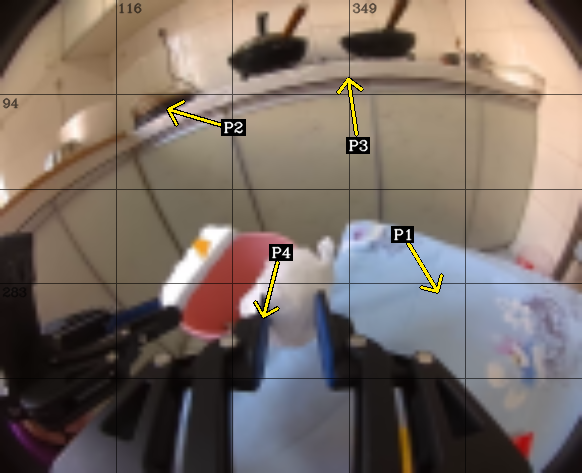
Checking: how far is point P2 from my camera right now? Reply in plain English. I'd estimate 648 mm.
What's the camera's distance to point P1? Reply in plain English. About 234 mm.
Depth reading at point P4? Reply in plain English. It's about 99 mm away.
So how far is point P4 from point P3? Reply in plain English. ~596 mm
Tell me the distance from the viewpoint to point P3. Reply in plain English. Around 455 mm.
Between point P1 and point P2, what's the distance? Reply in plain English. It's about 951 mm.
